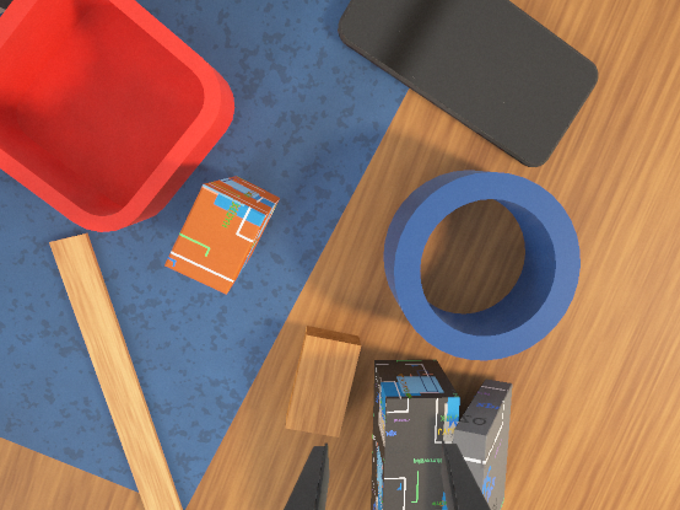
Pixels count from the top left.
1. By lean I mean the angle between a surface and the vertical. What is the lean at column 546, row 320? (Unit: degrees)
90 degrees.
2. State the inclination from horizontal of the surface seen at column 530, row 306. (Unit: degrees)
90 degrees.
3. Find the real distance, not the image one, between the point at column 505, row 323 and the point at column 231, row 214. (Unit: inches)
7 inches.
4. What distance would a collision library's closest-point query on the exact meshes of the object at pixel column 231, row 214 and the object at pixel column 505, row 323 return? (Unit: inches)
3 inches.
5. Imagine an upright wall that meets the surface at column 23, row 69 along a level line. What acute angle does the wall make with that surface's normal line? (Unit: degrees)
90 degrees.
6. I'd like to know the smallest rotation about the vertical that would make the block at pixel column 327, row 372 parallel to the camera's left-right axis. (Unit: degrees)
77 degrees.
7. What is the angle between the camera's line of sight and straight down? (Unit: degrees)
10 degrees.
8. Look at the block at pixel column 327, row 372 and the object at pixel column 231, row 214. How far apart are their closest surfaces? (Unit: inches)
2 inches.
